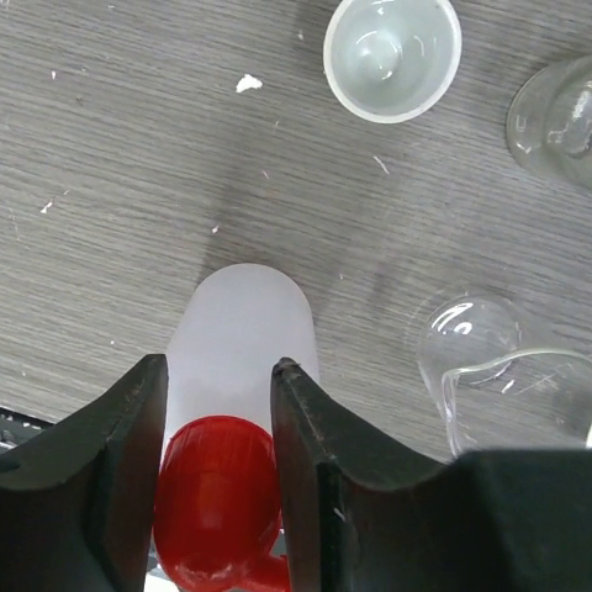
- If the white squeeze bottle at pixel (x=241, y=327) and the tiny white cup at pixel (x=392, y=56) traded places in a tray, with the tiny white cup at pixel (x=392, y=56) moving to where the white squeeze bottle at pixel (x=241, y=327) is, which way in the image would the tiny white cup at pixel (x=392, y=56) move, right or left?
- Left.
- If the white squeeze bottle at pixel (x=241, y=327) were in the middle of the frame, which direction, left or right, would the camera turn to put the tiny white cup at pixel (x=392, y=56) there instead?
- Right.
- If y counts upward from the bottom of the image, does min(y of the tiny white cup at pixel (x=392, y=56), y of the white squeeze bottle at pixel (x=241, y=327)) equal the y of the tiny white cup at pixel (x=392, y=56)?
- No.
